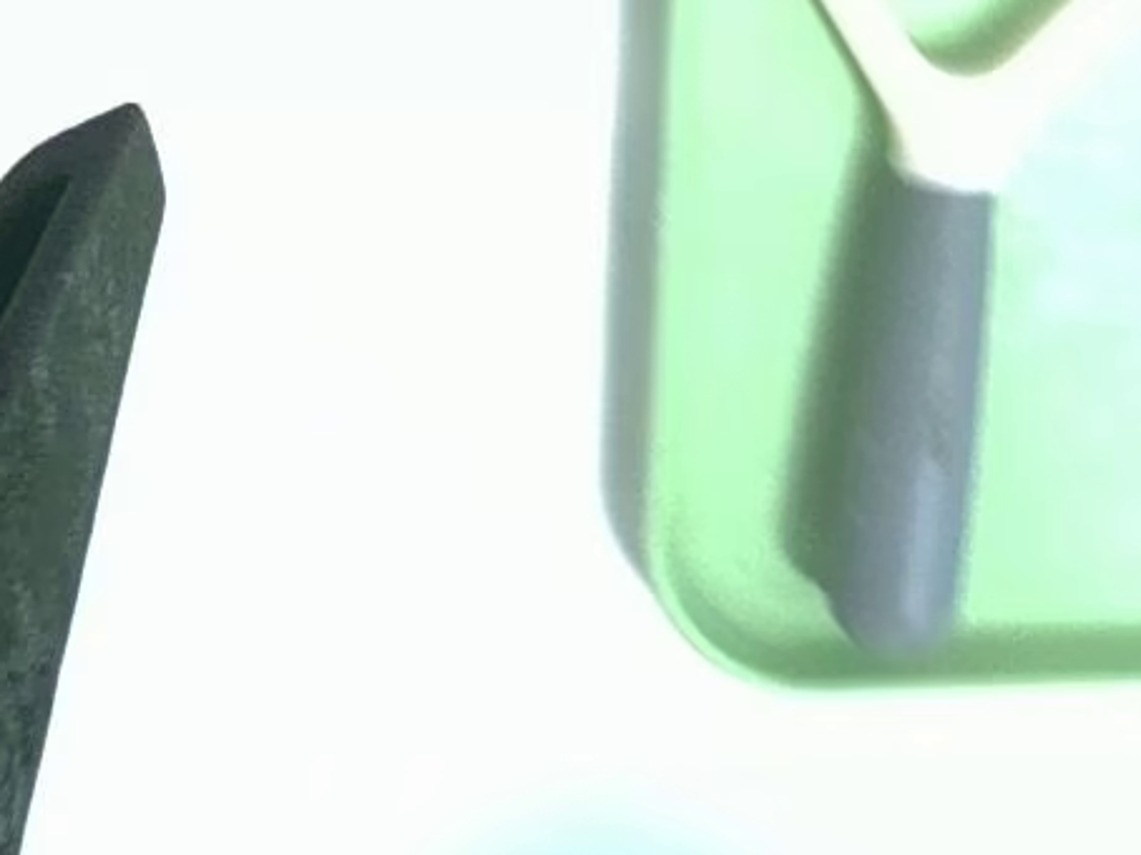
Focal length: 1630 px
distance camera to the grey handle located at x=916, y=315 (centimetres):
26.9
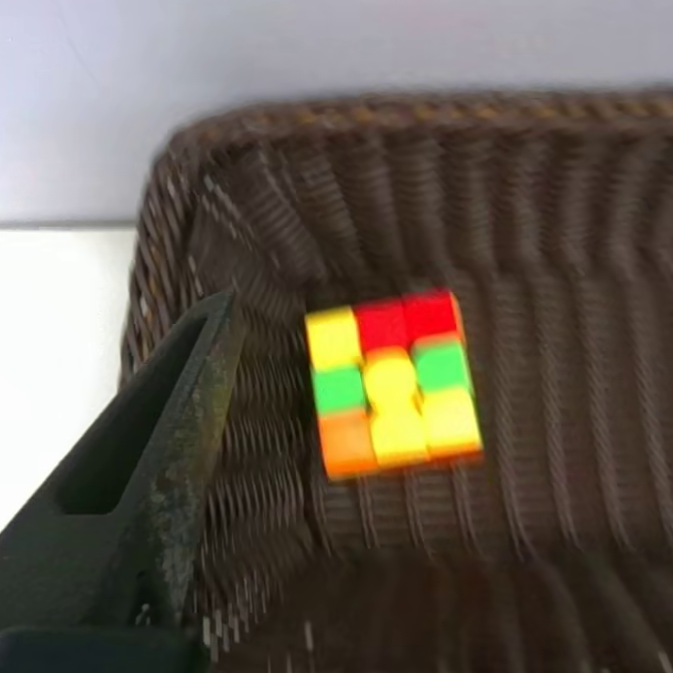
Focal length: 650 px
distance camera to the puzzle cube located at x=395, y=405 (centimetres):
23.0
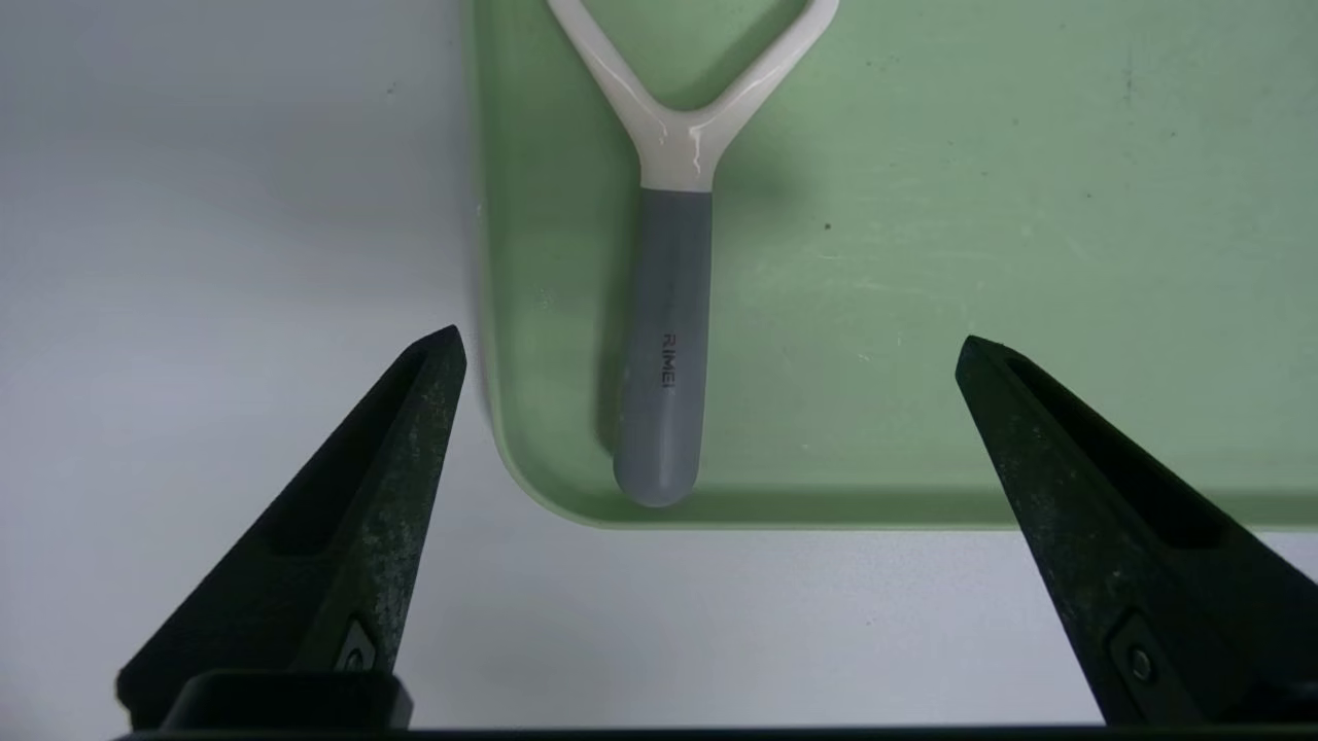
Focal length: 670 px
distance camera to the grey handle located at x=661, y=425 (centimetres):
17.1
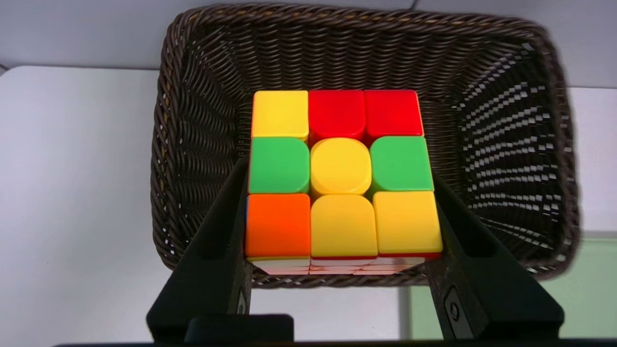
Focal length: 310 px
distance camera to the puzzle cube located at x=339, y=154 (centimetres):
10.1
